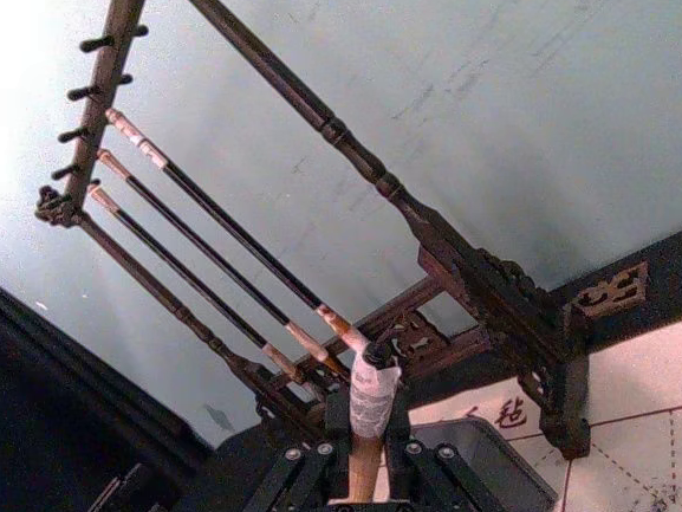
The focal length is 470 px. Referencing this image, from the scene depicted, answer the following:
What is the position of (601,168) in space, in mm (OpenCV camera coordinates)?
(172, -58, 305)

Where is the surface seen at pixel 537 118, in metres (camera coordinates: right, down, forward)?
(0.129, -0.090, 0.304)

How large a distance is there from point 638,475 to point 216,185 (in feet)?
1.377

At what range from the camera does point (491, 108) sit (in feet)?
1.029

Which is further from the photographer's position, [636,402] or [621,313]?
[621,313]

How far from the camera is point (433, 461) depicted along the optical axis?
134mm

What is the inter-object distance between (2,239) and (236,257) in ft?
1.836

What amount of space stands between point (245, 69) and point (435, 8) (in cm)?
16.7

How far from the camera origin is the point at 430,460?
134 millimetres

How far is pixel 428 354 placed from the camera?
0.310 meters

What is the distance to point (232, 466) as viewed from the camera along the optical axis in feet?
2.472

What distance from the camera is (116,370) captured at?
0.980 meters

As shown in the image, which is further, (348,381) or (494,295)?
(348,381)

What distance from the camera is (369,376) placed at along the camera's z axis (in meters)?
0.133

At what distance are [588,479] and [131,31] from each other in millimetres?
344

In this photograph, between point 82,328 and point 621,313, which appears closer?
point 621,313

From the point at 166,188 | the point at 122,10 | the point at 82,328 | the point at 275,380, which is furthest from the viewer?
the point at 82,328

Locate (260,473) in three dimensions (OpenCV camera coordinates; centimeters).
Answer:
(-10.6, 28.7, 60.9)

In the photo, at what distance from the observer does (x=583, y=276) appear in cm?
35.4

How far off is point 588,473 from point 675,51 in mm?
228

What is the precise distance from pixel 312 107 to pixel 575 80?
6.49 inches

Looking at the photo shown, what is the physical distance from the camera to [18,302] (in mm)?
975

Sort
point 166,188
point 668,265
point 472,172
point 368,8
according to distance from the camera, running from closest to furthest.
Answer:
point 668,265 < point 368,8 < point 472,172 < point 166,188
